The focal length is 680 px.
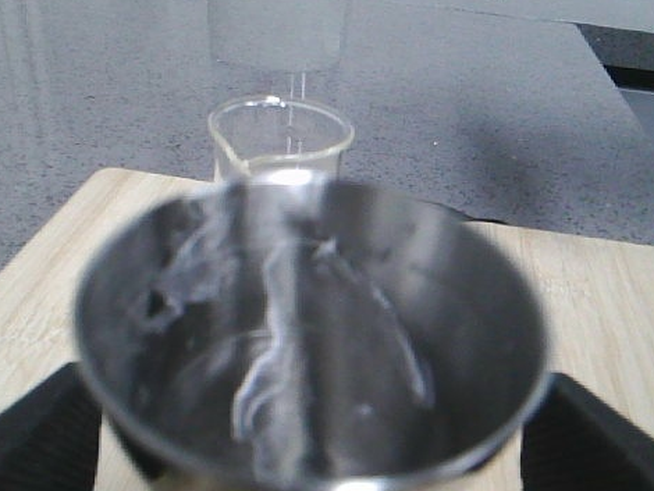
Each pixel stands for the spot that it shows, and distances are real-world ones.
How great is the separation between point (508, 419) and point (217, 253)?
2.40 inches

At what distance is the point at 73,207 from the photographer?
28.7cm

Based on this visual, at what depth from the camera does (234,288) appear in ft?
0.452

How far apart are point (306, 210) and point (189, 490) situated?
0.064 m

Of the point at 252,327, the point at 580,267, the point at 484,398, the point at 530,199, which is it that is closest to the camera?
the point at 484,398

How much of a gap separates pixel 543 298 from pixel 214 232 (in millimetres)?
172

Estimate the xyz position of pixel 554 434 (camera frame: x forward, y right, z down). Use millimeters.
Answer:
(105, 34, 28)

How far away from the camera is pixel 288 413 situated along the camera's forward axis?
145 millimetres

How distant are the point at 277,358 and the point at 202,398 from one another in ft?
0.058

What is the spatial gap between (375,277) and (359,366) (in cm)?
1.9

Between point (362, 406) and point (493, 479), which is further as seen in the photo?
point (493, 479)

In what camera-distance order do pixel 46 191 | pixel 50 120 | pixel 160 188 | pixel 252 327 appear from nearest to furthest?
1. pixel 252 327
2. pixel 160 188
3. pixel 46 191
4. pixel 50 120

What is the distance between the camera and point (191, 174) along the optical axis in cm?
35.8

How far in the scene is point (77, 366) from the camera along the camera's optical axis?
106 millimetres

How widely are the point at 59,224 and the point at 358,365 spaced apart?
17.8cm

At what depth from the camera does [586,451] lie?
0.096 metres

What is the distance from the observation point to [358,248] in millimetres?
139

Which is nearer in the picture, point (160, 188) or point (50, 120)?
point (160, 188)

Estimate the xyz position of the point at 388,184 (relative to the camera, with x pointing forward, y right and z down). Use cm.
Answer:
(36.9, 3.3, -3.3)

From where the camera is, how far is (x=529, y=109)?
1.579 feet

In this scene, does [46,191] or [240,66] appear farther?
[240,66]

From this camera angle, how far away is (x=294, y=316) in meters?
0.143

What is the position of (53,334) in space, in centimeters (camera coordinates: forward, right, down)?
(22.4, -8.9, 2.9)
